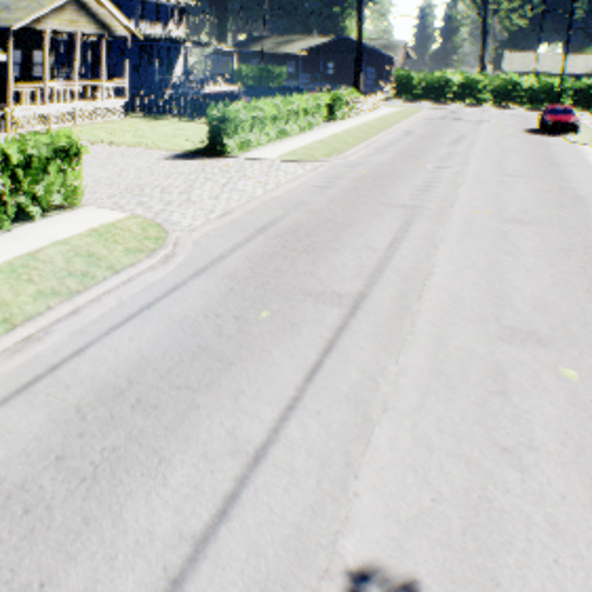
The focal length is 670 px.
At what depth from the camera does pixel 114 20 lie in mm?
32427

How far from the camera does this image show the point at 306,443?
23.1ft

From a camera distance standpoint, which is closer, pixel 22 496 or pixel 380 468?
pixel 22 496

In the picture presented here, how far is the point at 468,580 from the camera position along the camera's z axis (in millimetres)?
5652

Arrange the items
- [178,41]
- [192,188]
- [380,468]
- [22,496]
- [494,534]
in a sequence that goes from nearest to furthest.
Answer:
[22,496] → [494,534] → [380,468] → [192,188] → [178,41]

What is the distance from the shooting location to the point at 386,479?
21.9 feet

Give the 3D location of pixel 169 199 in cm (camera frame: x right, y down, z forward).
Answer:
(-323, -248, 1659)

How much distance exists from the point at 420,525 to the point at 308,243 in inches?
331

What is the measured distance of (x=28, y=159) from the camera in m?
12.8

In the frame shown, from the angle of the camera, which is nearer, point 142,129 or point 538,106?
point 142,129

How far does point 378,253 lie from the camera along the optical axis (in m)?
13.7

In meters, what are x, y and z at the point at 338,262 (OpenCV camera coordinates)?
(0.69, -0.71, 12.94)

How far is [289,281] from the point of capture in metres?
11.7

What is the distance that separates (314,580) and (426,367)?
13.6 feet

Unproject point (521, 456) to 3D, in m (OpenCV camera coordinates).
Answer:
(2.08, 1.46, 7.40)

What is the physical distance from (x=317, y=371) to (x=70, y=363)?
117 inches

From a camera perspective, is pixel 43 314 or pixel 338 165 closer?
pixel 43 314

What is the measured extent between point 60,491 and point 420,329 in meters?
5.91

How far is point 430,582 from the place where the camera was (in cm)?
556

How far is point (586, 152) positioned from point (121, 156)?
879 inches

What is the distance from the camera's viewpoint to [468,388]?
8650 millimetres

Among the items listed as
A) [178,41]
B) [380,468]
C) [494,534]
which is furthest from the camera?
[178,41]

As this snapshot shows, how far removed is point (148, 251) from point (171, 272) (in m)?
0.92
